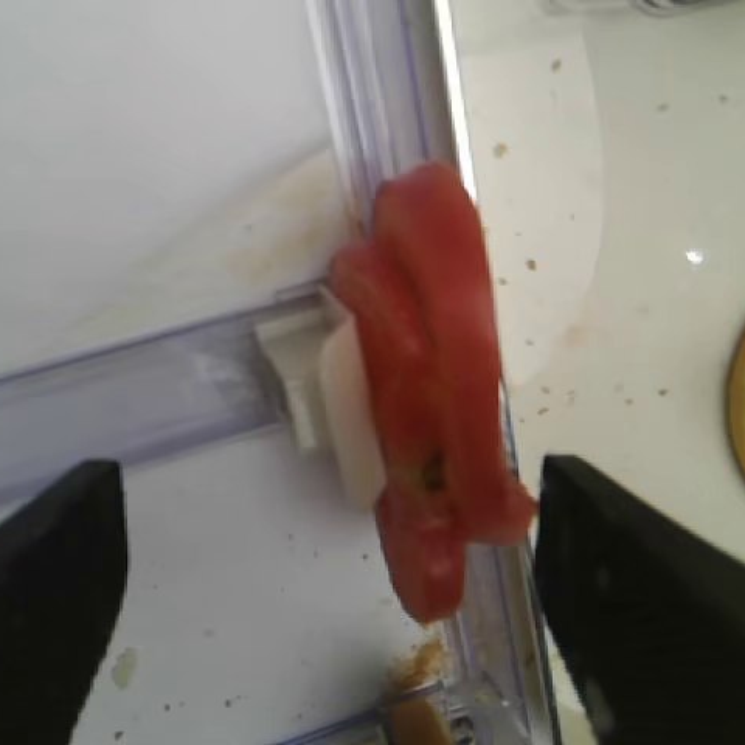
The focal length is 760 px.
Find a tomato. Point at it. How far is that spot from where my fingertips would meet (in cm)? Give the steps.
Where the fingertips would meet: at (333, 511), depth ≈ 12.1 cm
Tomato: at (413, 283), depth ≈ 14.6 cm
Forward = object depth − fingertip depth = 14.6 − 12.1 = 2.5 cm
Right of the fingertips ≈ 1.6 cm
Down from the fingertips ≈ -3.8 cm
Distance = √(forward² + right² + down²) = √(2.5² + 1.6² + (-3.8)²) = 4.8 cm
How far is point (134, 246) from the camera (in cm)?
18.9
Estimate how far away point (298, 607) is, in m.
0.226
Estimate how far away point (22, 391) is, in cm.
19.3
